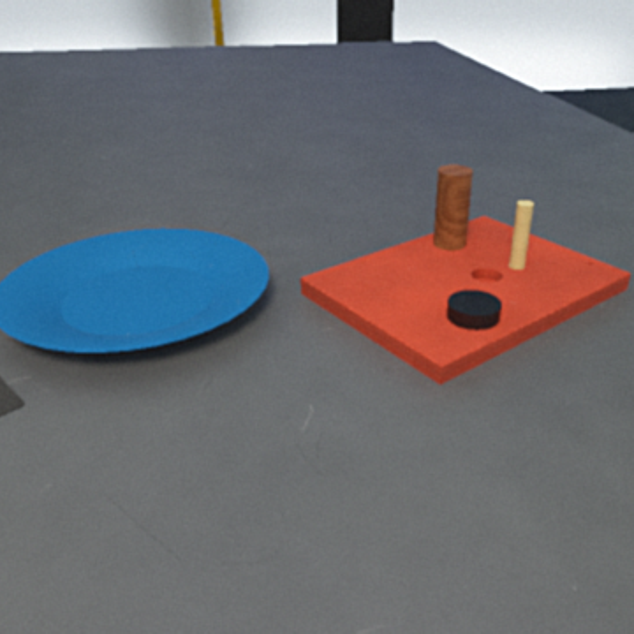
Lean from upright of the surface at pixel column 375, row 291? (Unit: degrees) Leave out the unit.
90
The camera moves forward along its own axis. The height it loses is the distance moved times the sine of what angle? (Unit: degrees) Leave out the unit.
30
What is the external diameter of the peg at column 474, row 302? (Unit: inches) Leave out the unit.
1.1
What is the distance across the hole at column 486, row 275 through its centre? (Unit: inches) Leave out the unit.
0.8
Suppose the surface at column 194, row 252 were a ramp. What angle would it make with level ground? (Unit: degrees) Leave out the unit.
21
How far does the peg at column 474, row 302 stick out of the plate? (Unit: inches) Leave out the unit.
0.4
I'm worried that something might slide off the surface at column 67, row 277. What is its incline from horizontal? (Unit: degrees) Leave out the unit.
25
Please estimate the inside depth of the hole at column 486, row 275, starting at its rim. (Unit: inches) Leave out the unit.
0.3
